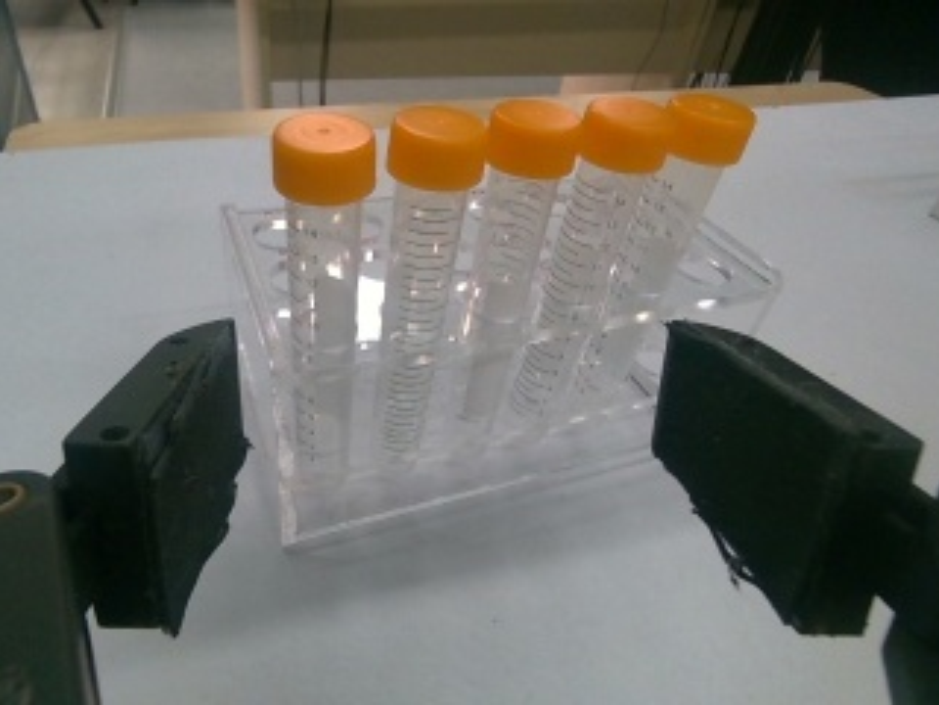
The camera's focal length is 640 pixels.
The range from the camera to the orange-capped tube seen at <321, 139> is 12.4 centimeters.
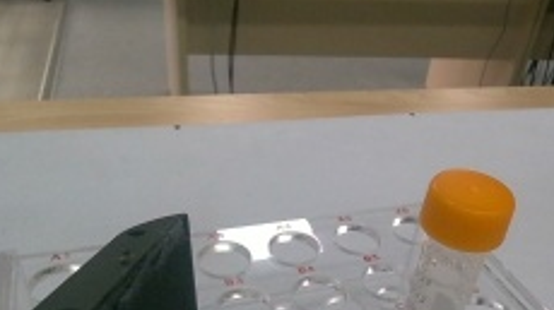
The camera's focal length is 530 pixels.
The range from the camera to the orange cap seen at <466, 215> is 11.9 centimeters.
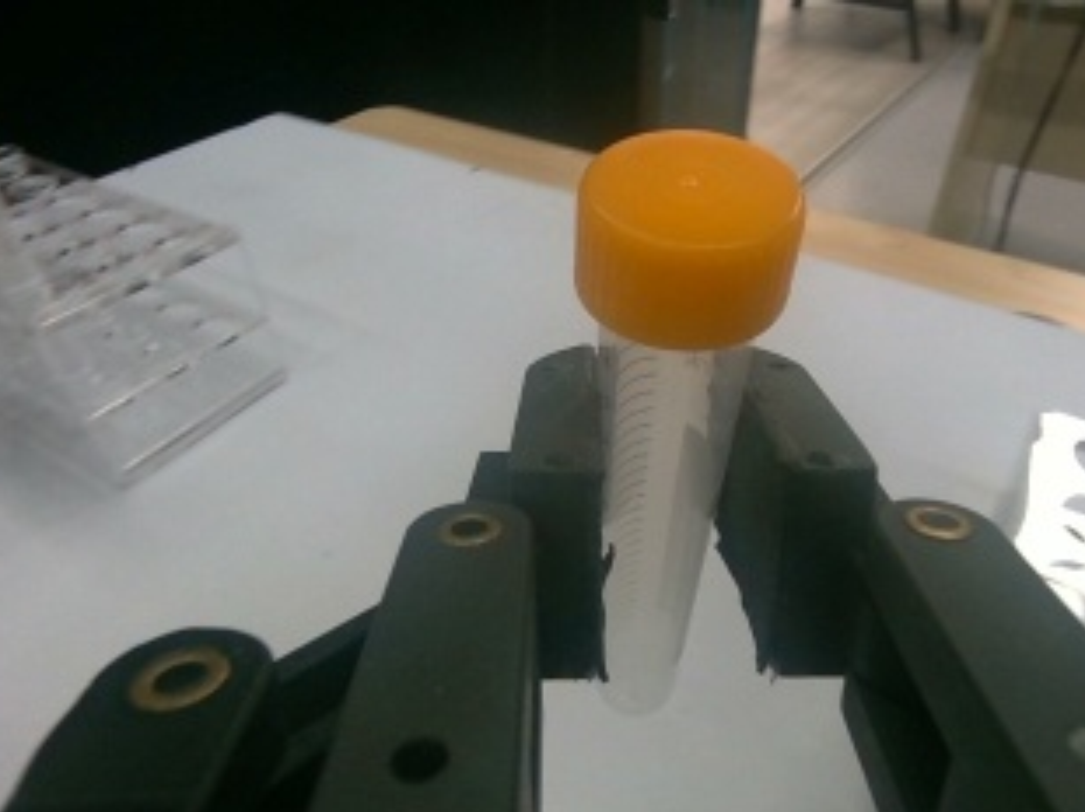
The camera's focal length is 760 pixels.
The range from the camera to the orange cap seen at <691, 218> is 6.4 centimeters.
